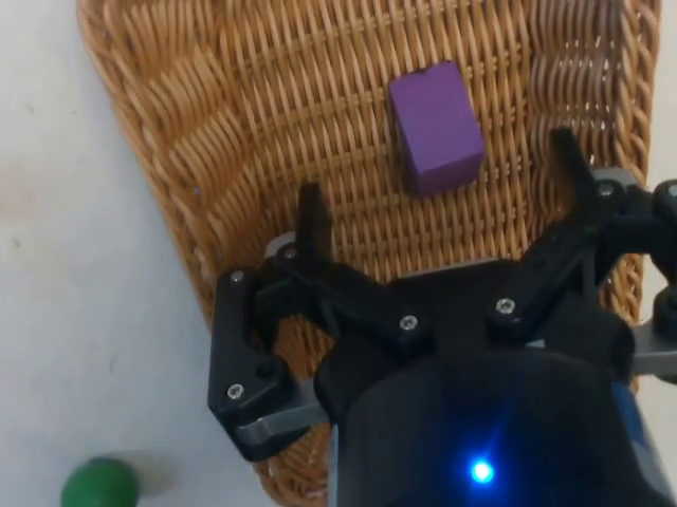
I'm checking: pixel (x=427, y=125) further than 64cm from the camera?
no
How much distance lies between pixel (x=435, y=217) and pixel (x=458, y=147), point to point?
5.6cm
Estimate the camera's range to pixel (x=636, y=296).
29.0cm
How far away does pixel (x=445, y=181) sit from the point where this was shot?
29.1cm
